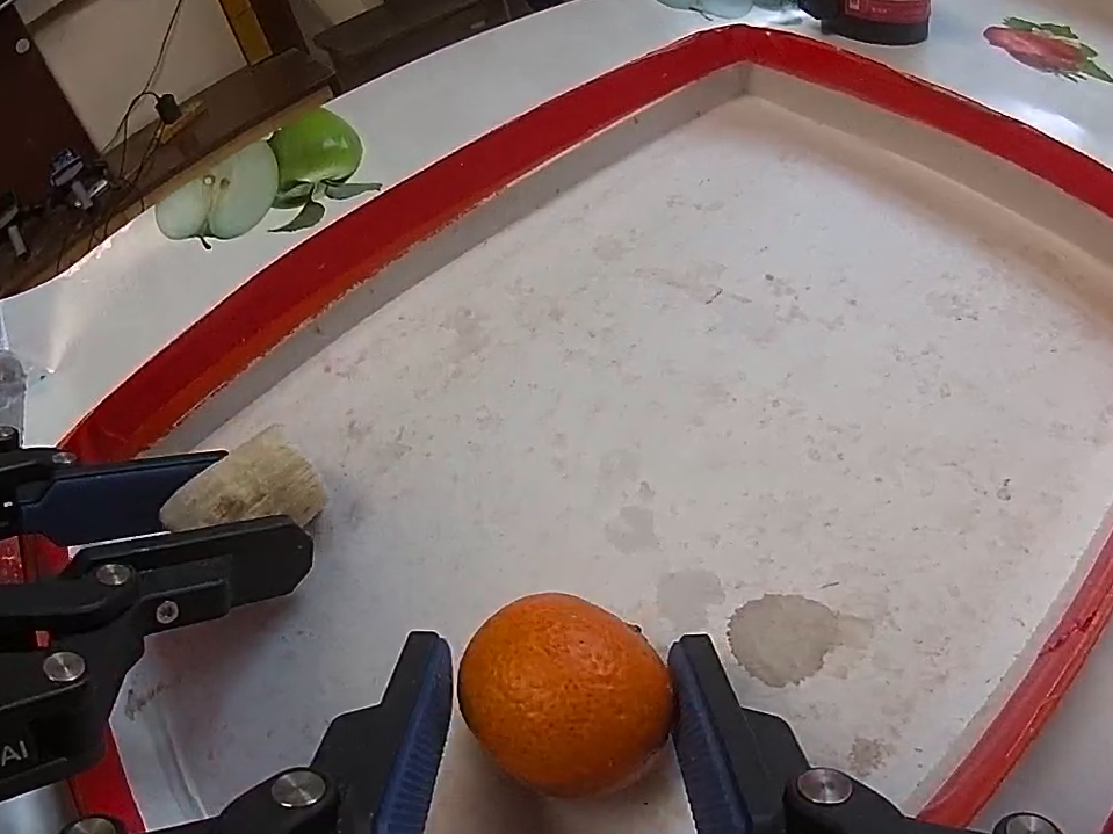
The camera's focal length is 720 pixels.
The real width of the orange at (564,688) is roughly 3 cm.
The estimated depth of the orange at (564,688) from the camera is 10 cm.
